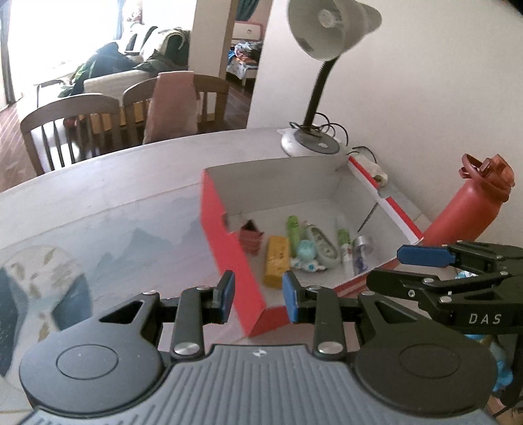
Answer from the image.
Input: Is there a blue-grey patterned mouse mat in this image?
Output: no
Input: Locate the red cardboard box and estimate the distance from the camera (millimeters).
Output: (228, 248), 277 mm
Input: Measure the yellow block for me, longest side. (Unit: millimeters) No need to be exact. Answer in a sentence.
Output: Tip to tip, the yellow block measures about 78 mm.
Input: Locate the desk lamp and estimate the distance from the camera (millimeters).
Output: (311, 144), 585 mm
